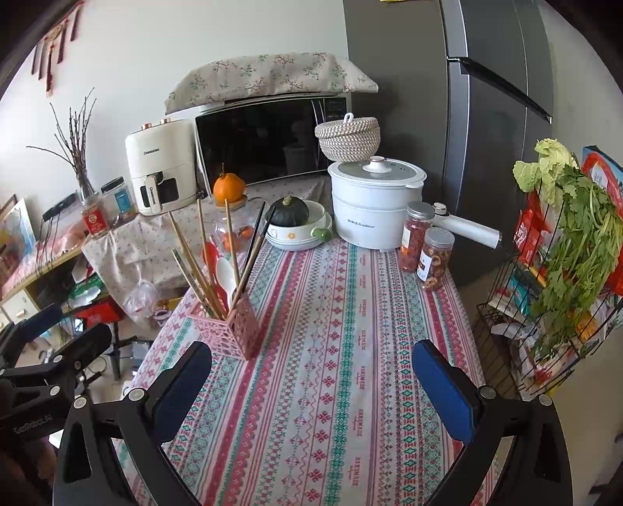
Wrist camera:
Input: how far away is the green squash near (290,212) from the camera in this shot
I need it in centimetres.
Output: It's about 54 cm away.
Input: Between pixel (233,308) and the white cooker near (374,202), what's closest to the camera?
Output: Looks like pixel (233,308).
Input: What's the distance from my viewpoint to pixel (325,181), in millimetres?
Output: Its depth is about 773 mm.
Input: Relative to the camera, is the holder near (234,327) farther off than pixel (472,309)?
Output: No
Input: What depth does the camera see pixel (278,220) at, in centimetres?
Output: Estimated at 54 cm.
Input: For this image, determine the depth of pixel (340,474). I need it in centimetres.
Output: Somewhere near 21 cm.
